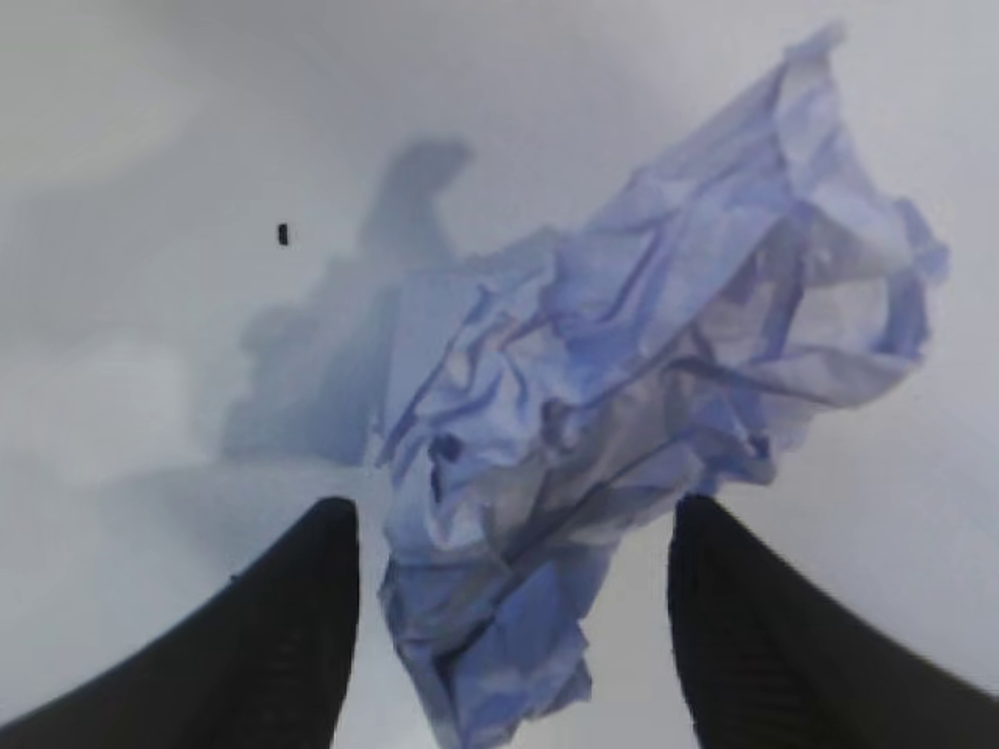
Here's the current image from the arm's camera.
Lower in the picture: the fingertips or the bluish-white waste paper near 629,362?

the fingertips

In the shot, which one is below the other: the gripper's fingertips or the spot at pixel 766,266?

the gripper's fingertips

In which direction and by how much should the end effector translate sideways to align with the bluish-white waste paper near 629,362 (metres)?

right by 0.014 metres

